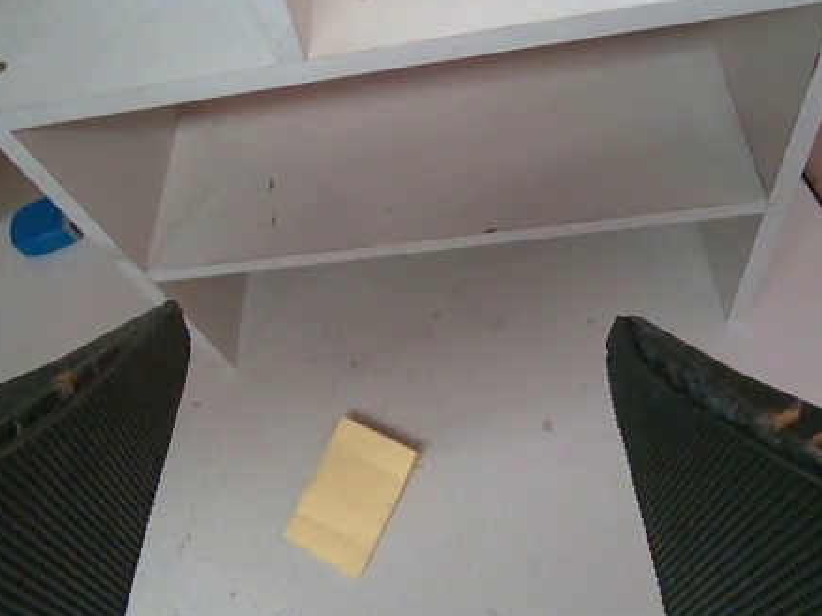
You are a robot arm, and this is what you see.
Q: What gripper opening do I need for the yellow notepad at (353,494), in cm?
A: about 5.1 cm
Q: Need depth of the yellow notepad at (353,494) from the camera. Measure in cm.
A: about 42.4 cm
